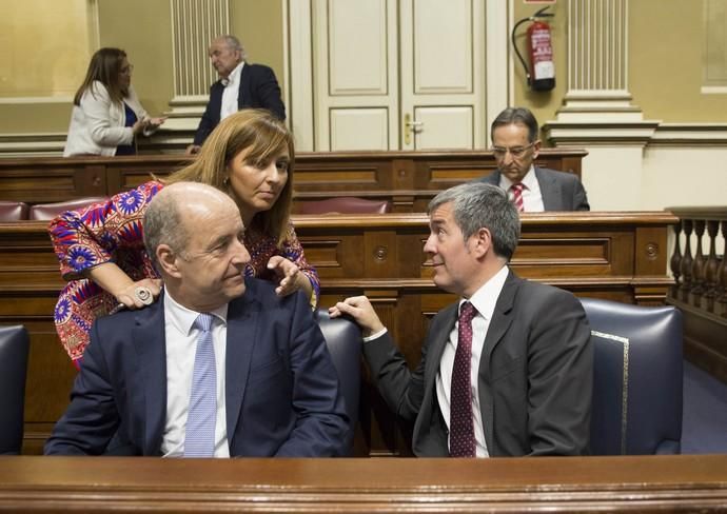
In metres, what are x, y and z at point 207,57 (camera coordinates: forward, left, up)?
(6.27, 1.28, 1.64)

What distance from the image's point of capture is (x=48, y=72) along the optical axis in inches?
266

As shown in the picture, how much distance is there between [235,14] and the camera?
6.32 meters

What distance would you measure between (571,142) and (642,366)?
4.57m

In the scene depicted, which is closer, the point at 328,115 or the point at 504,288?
the point at 504,288

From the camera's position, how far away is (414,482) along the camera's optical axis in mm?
841

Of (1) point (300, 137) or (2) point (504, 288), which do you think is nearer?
(2) point (504, 288)

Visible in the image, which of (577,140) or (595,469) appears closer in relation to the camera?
(595,469)

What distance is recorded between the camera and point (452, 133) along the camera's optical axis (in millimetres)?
6461

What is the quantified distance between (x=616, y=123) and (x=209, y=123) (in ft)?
10.3

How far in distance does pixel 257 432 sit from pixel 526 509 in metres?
0.86

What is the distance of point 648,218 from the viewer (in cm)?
234

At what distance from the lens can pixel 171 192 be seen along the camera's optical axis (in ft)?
5.08

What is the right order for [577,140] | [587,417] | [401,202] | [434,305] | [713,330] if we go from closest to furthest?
[587,417], [434,305], [713,330], [401,202], [577,140]

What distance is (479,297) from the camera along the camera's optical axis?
1.79 metres

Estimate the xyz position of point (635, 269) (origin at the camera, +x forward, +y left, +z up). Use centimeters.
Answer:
(238, -85, -4)

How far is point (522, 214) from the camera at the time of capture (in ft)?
8.00

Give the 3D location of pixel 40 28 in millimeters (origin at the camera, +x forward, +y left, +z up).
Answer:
(6801, 2875, 2031)

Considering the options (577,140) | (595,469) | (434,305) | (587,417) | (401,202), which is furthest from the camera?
(577,140)

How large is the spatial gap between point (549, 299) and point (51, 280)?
154 cm

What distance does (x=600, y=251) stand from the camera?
2420 mm

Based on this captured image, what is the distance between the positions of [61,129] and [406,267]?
5164 millimetres

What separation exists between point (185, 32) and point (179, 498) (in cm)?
598
